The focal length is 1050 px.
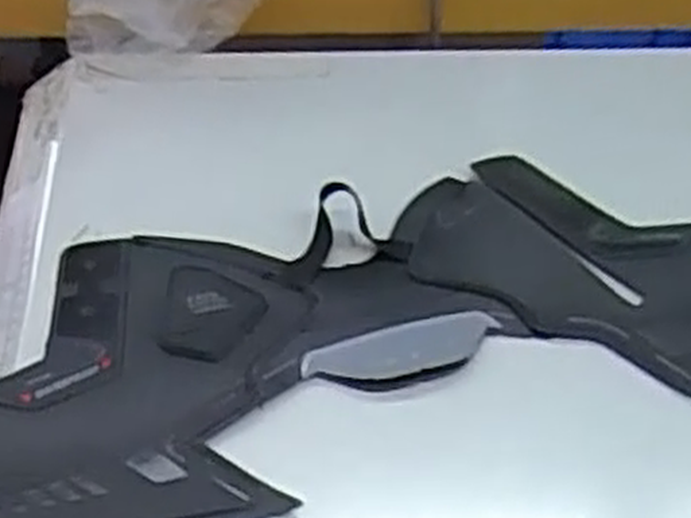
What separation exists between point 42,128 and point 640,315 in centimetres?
32.7

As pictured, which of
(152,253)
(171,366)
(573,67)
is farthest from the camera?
(573,67)

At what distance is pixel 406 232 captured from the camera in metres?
0.503

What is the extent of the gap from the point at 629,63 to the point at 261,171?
261 mm

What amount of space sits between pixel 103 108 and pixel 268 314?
0.191m

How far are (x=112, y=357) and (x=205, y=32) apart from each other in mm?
266

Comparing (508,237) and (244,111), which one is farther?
(244,111)

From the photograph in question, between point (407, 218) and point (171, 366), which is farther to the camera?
point (407, 218)

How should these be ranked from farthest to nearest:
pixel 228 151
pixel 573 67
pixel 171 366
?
pixel 573 67 > pixel 228 151 > pixel 171 366

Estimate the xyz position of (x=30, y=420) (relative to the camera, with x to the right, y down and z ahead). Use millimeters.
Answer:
(-122, 62, 401)

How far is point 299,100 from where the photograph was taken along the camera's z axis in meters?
0.576

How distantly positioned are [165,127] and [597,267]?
23.9cm

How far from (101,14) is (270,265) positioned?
192mm

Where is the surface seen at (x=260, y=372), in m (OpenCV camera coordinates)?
(-0.034, 0.046, 0.424)

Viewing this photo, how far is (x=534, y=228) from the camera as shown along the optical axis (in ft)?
1.678

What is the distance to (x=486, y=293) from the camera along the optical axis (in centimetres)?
47.2

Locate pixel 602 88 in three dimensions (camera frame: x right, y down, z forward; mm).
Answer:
(157, -105, 655)

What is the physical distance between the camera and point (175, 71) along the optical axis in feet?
1.984

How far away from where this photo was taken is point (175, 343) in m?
0.434

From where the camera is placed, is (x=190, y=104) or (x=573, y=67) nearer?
(x=190, y=104)

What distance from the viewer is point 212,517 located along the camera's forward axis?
0.371 m

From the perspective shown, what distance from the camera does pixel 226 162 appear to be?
547 mm

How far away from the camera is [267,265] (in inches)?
18.77
